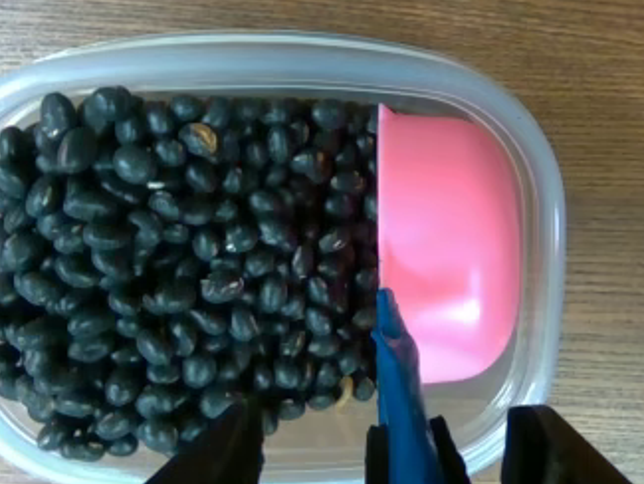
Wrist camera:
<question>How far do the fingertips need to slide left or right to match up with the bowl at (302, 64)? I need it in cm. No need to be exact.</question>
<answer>2 centimetres left.</answer>
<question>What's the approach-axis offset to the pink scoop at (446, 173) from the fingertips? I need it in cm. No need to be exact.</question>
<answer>7 centimetres.</answer>
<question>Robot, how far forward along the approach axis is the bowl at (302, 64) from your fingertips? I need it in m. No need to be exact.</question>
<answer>0.08 metres.</answer>
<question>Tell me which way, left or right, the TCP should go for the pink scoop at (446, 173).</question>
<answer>Right.</answer>
